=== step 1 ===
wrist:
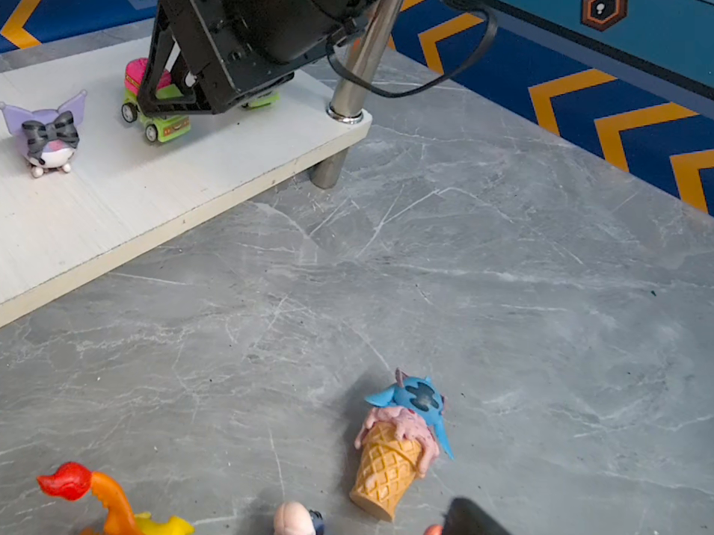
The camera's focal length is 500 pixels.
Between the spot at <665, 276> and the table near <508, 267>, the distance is 0.14 metres.
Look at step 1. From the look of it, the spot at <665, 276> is 0.53 metres from the camera.
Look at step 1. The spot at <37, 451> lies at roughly 0.23 metres from the camera.
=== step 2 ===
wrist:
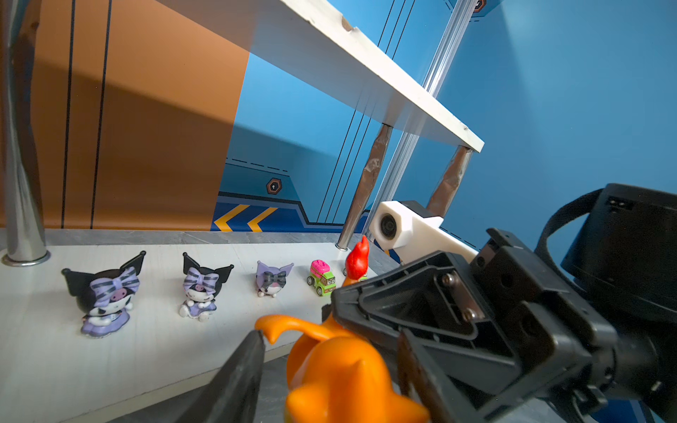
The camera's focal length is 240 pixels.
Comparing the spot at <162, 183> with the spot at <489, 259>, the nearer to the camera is the spot at <489, 259>.
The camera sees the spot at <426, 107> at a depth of 0.24 metres.
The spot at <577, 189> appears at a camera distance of 0.56 metres.
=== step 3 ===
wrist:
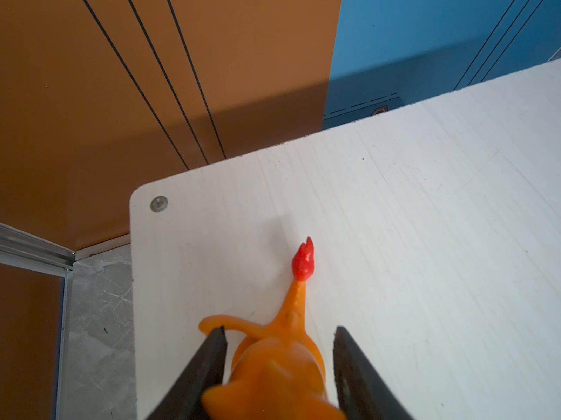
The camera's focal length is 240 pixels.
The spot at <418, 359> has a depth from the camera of 0.12 metres.
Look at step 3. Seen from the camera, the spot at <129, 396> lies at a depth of 0.41 metres.
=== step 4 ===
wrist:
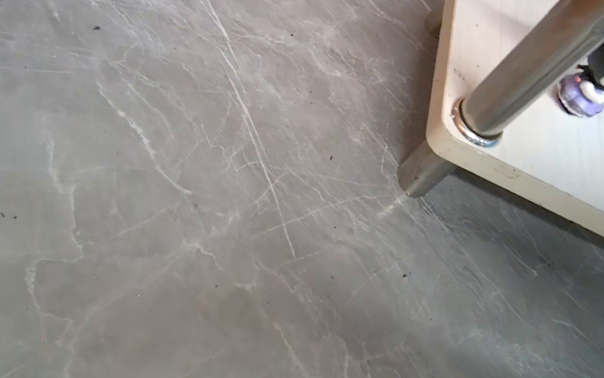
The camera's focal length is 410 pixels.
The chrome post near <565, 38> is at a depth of 0.17 metres.
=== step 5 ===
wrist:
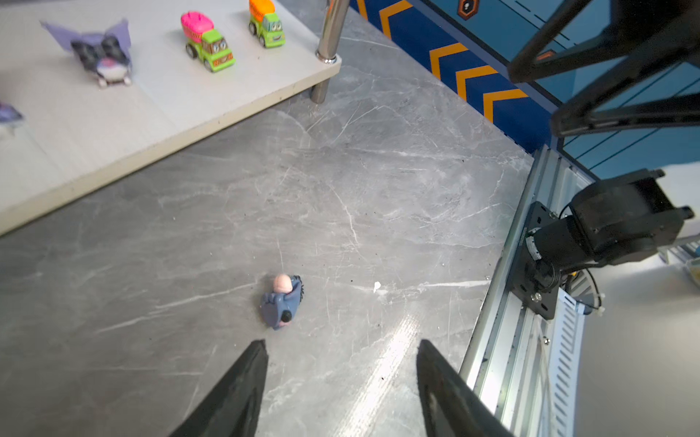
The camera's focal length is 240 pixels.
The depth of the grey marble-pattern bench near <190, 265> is 0.24 metres.
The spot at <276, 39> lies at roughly 0.31 metres from the camera.
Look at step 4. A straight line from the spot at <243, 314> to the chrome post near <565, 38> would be 0.18 metres long.
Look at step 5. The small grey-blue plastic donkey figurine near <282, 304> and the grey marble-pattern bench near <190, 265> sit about 0.10 metres from each other.
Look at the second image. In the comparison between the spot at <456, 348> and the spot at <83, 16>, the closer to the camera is the spot at <456, 348>.
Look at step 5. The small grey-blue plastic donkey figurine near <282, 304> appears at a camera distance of 0.22 metres.
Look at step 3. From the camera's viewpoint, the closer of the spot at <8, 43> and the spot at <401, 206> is the spot at <401, 206>.
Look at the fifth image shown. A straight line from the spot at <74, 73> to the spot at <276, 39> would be 0.20 metres long.
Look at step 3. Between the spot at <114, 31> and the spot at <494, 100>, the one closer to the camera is the spot at <494, 100>.
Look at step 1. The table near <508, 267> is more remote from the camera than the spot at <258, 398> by 0.17 metres.
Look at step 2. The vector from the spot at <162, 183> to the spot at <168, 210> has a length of 0.06 metres.
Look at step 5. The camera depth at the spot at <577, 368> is 0.32 metres.
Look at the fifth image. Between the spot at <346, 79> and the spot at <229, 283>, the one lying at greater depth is the spot at <346, 79>.
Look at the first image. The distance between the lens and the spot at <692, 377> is 0.45 metres.
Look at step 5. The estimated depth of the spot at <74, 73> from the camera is 0.22 metres.
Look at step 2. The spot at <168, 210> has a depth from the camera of 0.50 metres.
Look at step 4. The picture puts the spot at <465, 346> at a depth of 0.24 metres.
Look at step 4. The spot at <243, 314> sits 0.21 metres from the camera.
